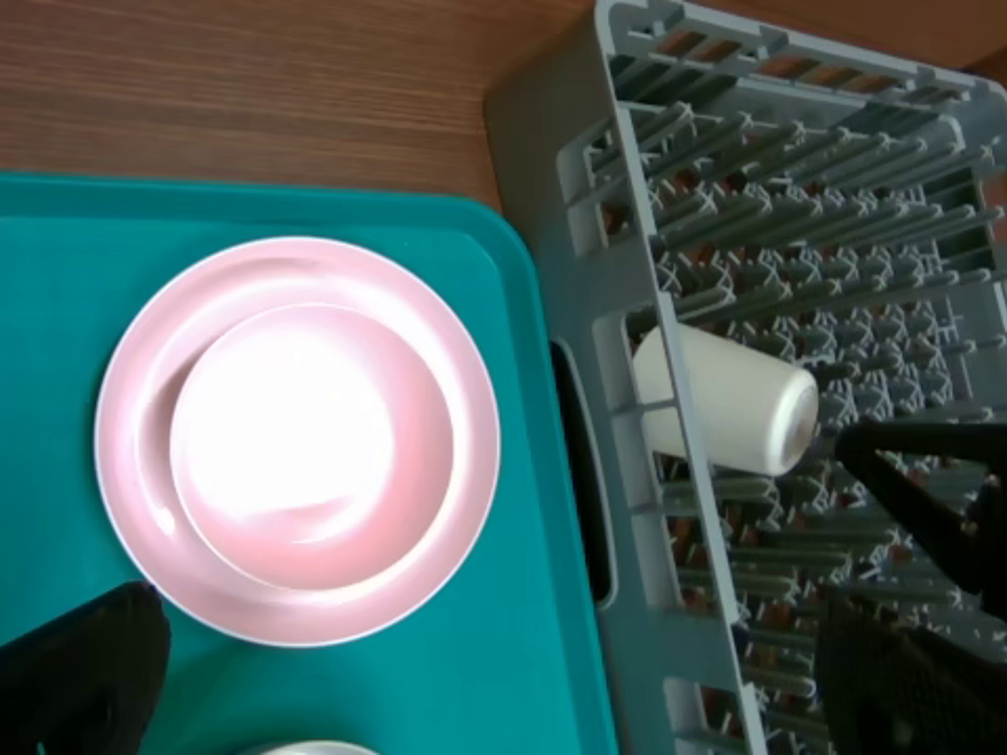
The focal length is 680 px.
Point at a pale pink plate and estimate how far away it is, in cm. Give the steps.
Position in the image: (298, 483)
Edges: (296, 238), (296, 644)
Span in the image = 644 − 238 = 406 px
Real span ≈ 18.1 cm
Depth = focal length × real span / span in the image = 680 × 18.1 / 406 = 30.3 cm
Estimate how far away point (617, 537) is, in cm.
36.7
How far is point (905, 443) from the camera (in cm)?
29.1
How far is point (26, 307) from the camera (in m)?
0.277
